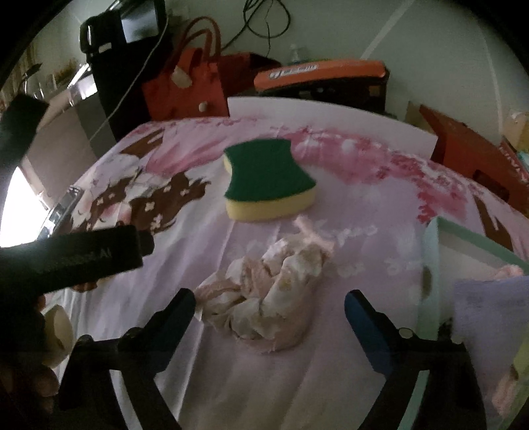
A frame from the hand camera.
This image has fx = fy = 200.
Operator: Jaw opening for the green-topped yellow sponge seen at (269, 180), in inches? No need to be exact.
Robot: About 3 inches, judging by the image.
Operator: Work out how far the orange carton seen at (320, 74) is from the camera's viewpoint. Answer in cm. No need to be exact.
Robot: About 25 centimeters.
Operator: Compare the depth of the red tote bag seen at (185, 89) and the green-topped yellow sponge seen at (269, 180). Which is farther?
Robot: It would be the red tote bag.
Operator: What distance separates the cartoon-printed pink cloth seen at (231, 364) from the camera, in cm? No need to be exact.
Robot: Estimated at 10 centimeters.
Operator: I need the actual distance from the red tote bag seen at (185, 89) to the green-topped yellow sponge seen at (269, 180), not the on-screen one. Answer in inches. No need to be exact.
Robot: Roughly 17 inches.
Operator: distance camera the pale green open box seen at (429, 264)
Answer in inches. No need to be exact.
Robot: About 5 inches.
